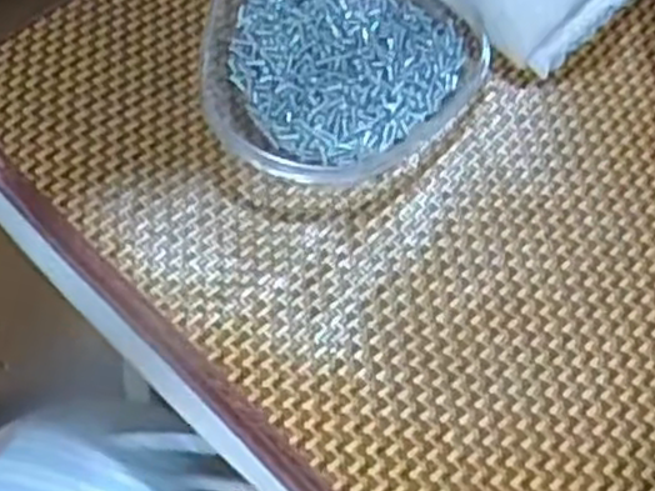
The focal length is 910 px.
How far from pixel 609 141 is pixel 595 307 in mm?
89

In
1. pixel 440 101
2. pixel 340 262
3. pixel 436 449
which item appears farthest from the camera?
pixel 440 101

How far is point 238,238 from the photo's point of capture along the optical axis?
0.403 meters

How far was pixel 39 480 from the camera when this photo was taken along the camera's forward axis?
38.7cm

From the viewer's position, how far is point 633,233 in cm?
41.9

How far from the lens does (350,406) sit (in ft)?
1.200

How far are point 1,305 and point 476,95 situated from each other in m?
0.331

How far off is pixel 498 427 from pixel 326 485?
2.84 inches

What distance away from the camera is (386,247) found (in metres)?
0.411

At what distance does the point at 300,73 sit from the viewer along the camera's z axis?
443 millimetres

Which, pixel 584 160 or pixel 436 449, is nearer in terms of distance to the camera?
pixel 436 449

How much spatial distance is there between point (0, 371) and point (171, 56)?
31.3cm

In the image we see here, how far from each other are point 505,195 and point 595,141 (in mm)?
55

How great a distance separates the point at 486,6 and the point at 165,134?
0.577 ft

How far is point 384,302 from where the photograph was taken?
0.394 meters

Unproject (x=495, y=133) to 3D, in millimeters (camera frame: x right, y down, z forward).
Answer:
(82, -55, 443)

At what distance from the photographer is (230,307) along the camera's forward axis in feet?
1.253

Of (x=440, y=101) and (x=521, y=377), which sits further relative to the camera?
(x=440, y=101)

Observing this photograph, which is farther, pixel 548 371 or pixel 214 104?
pixel 214 104

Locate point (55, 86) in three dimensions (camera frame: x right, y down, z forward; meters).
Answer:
(-0.126, -0.074, 0.415)

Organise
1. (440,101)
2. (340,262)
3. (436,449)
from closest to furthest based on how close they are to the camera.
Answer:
(436,449) → (340,262) → (440,101)

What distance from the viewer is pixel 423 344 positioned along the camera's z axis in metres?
0.386

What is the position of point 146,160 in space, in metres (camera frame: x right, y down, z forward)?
(-0.082, -0.039, 0.413)
